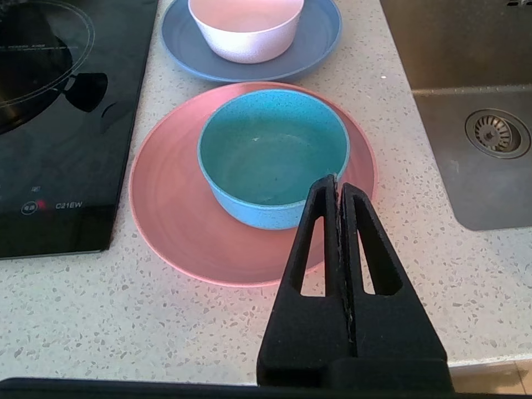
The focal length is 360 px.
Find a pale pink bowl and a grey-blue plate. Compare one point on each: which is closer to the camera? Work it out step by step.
Pale pink bowl: at (251, 22), depth ≈ 41.2 cm
Grey-blue plate: at (295, 64), depth ≈ 37.3 cm
Compare the depths: 37.3 < 41.2
Closer to the camera: grey-blue plate
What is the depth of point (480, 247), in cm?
28.7
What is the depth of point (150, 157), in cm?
29.8
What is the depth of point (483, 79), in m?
0.683
